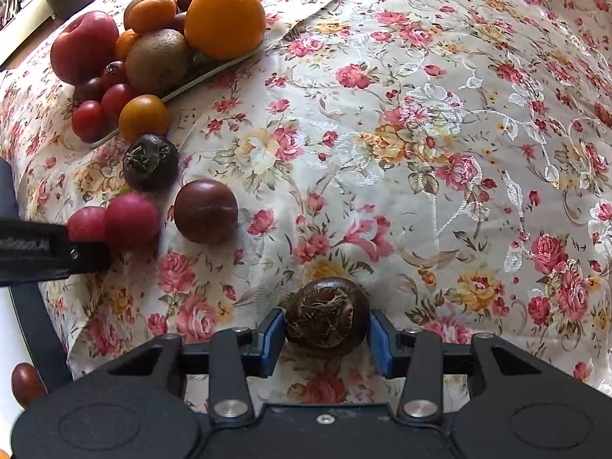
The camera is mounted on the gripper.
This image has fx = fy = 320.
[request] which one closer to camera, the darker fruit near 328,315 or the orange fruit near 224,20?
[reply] darker fruit
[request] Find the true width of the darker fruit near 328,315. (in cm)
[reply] 3.4
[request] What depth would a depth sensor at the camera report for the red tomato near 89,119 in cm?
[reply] 19.8
